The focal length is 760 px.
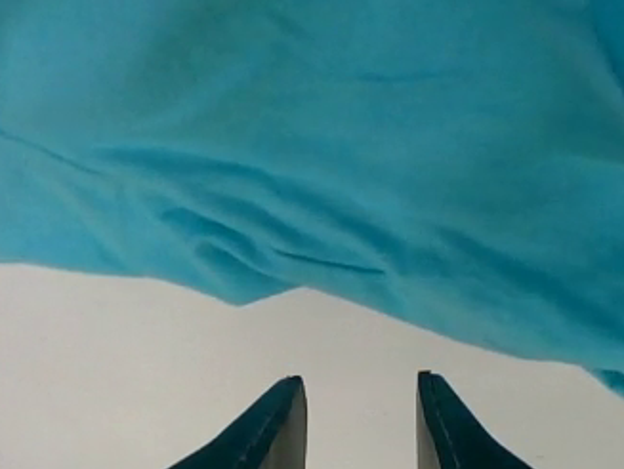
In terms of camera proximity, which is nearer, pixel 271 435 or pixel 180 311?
pixel 271 435

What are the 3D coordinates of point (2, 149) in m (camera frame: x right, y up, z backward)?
(-0.078, 0.021, -0.202)

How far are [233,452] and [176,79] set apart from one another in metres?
0.09

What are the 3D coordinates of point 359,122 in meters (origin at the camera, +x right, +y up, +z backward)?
(0.011, 0.024, -0.165)

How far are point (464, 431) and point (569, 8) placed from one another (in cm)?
7.9

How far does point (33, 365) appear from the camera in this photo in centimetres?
31.9

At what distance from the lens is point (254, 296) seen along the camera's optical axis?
0.22 metres

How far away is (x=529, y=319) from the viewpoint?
0.579 feet

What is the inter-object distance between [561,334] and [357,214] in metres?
0.06

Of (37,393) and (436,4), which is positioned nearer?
(436,4)

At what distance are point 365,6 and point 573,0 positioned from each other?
3.8 cm

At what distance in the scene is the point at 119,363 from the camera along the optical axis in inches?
11.83

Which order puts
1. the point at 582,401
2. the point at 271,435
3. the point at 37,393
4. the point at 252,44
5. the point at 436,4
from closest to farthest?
the point at 271,435 → the point at 436,4 → the point at 252,44 → the point at 582,401 → the point at 37,393

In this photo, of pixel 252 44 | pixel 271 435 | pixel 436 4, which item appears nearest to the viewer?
pixel 271 435

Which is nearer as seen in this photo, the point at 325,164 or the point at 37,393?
the point at 325,164

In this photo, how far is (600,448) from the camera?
0.849 ft

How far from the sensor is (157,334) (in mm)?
279

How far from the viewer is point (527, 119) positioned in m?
0.15

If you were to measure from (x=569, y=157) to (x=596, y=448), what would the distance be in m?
0.15

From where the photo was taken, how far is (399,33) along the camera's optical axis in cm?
14.6

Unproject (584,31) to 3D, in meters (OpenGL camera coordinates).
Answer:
(0.050, 0.037, -0.136)

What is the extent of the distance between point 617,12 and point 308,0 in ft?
0.19

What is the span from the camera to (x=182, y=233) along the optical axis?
0.20 m
